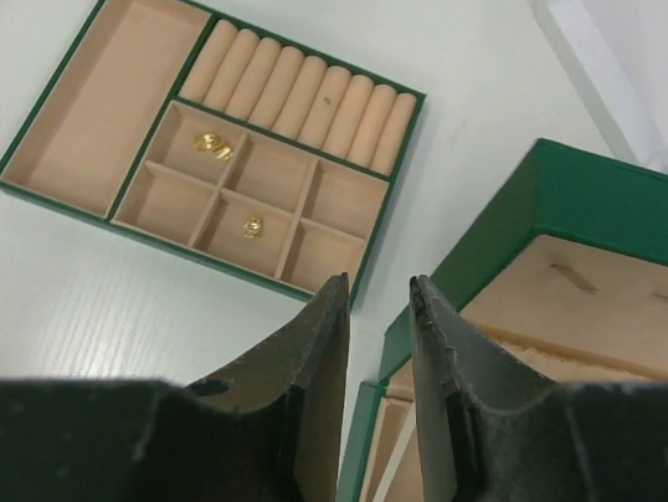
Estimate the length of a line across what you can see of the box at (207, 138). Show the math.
Actual size ≈ 21.5 cm
Edges: (52, 77), (385, 209)
Size in pixels = sqrt((385 - 52)^2 + (209 - 77)^2) = 358 px
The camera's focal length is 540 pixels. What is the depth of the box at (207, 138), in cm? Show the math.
Depth = focal length * actual size / size in pixels = 540 * 21.5 / 358 = 32.4 cm
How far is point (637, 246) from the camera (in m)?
0.135
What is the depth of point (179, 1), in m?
0.346
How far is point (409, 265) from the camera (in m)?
0.350
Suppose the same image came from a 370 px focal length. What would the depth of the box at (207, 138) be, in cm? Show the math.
Depth = focal length * actual size / size in pixels = 370 * 21.5 / 358 = 22.2 cm
